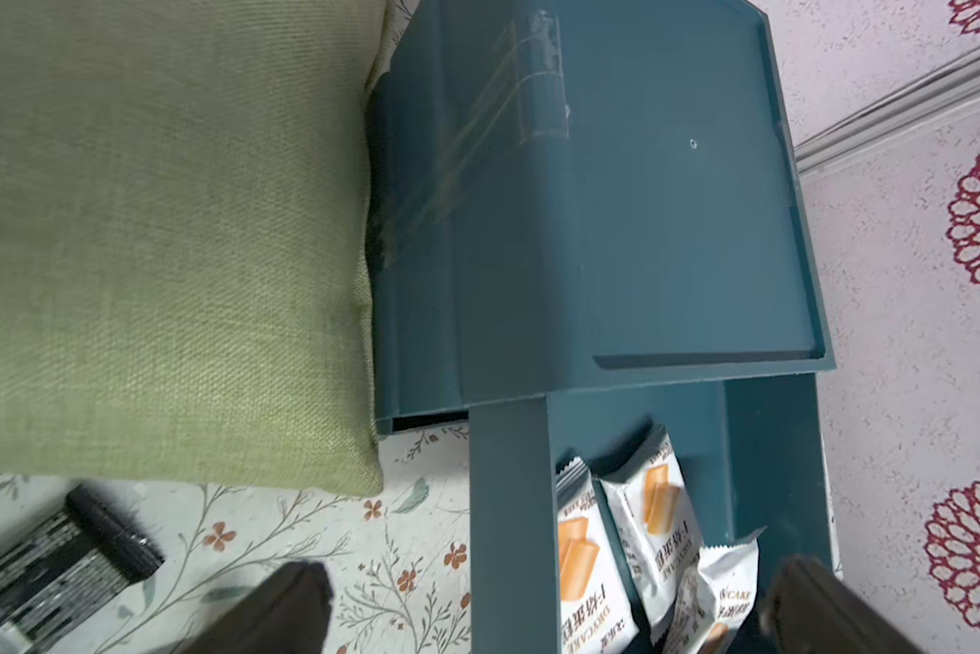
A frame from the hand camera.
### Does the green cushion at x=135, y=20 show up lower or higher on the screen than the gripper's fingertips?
Higher.

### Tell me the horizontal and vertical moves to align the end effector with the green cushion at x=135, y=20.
6.3 inches to the left, 3.7 inches up.

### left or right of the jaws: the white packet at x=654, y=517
Right.

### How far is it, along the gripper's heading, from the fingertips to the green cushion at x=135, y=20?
Roughly 5.9 inches.

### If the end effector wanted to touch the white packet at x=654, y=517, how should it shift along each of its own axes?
1.8 inches to the right, 4.3 inches down, 4.4 inches forward.

